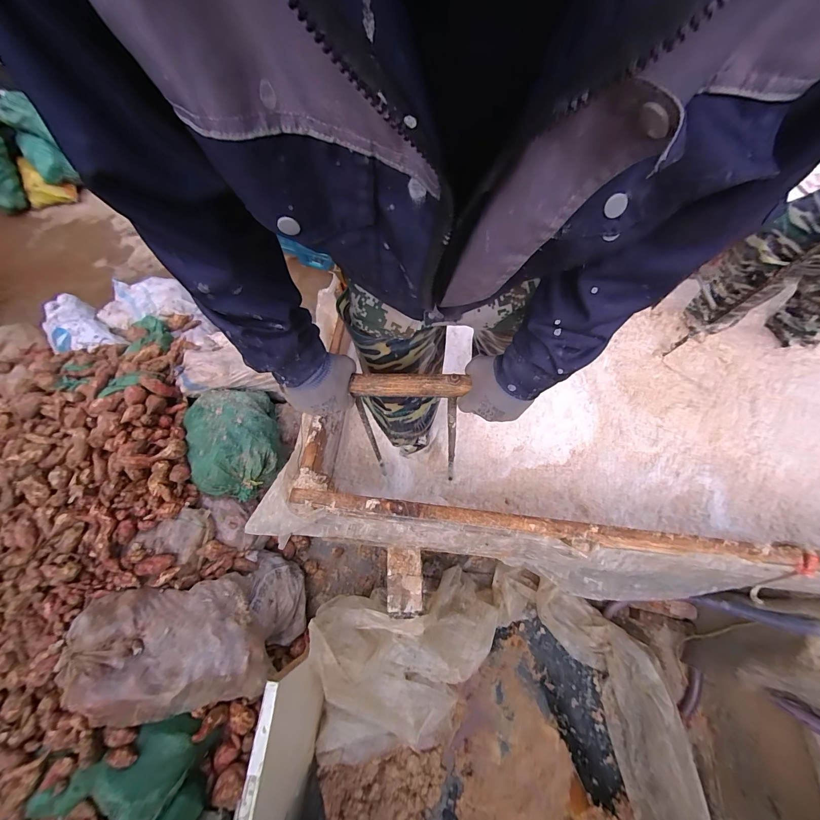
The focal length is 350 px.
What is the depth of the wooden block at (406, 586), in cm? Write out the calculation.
Endpoints: (404, 548), (404, 617)
Physical size ~ 25.0 cm
Size in pixels = 617 - 548 = 69 px
Depth = focal length * physical size / size in pixels = 350 * 25.0 / 69 = 126.8 cm
